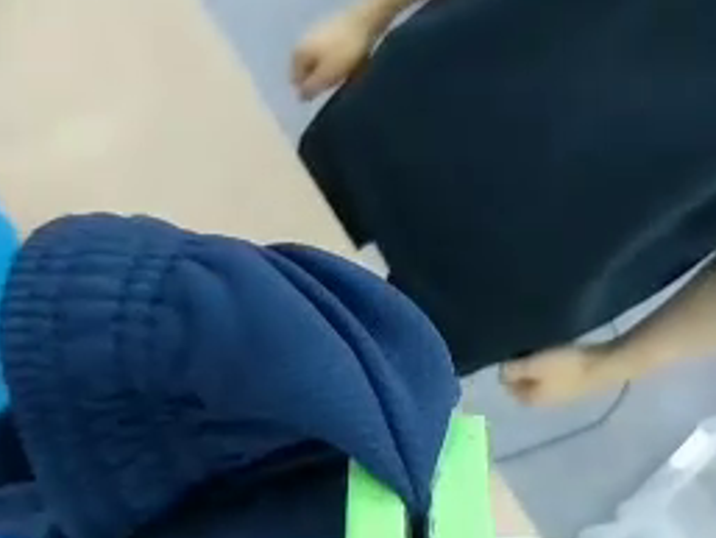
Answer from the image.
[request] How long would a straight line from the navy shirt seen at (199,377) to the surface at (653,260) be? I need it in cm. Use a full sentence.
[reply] distance from the navy shirt seen at (199,377) to the surface at (653,260) is roughly 67.8 centimeters
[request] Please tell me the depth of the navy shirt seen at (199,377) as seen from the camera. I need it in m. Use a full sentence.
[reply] Along the camera's viewing axis, the navy shirt seen at (199,377) is 0.143 meters out.
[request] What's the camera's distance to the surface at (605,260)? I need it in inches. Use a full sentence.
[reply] From where the picture was taken, the surface at (605,260) is about 30.7 inches away.
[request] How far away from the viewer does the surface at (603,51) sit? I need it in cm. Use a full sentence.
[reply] In camera coordinates, the surface at (603,51) has a depth of 68.2 centimeters.
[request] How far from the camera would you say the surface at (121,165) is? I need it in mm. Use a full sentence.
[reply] Looking through the camera, the surface at (121,165) is about 725 millimeters away.
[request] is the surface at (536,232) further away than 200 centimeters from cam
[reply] no
